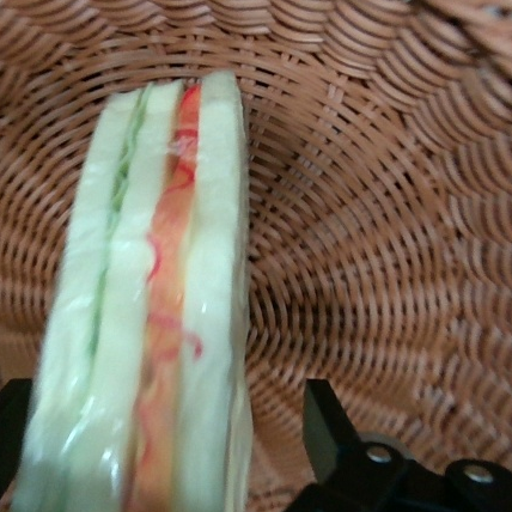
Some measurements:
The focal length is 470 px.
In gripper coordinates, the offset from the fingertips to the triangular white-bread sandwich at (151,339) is 0.2 centimetres left, 3.5 centimetres up and 4.4 centimetres back.
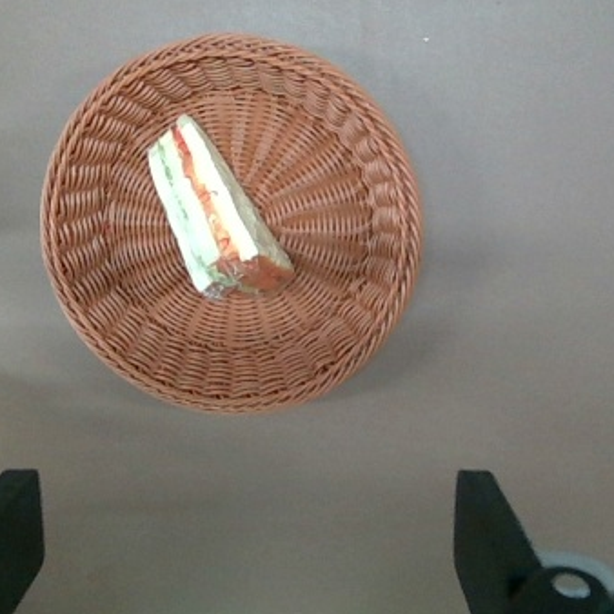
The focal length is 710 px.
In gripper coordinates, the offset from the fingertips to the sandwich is 5.0 centimetres left, 2.8 centimetres up and 33.8 centimetres forward.
